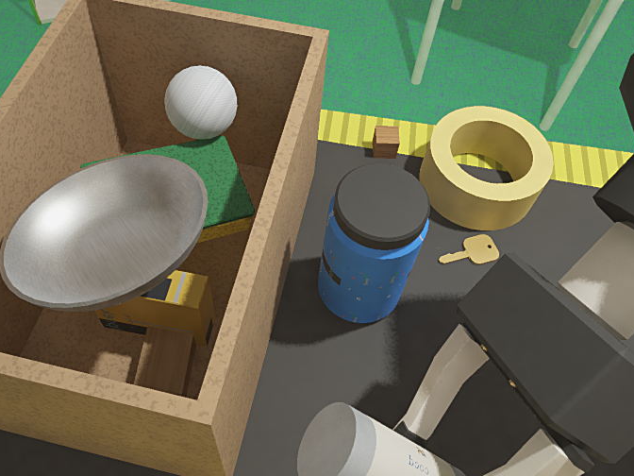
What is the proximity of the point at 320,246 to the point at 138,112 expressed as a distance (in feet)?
0.693

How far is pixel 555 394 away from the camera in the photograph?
29.2 centimetres

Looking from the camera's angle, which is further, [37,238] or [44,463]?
[44,463]

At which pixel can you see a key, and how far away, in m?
(475, 251), 0.555 m

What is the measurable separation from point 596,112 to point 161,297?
1646mm

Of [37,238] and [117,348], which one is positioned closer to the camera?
[37,238]

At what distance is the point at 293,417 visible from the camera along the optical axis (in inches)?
18.35

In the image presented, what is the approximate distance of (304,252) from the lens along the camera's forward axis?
546 millimetres

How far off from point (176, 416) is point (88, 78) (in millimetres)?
317

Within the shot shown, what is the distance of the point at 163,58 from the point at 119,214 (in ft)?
0.500

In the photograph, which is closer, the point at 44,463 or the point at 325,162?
the point at 44,463

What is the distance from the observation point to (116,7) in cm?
46.0

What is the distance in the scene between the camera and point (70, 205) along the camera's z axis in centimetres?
41.5

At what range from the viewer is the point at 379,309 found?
1.603ft

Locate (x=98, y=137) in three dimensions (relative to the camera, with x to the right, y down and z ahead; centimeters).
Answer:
(-19.5, -9.0, 53.1)

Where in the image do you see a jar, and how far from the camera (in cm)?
(372,241), 40.4 cm

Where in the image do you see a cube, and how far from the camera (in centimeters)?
[386, 142], 59.2 centimeters

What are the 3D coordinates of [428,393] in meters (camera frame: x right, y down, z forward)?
(0.070, 0.098, 0.384)

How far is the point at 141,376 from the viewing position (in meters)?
0.449

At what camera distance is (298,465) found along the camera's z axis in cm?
34.6
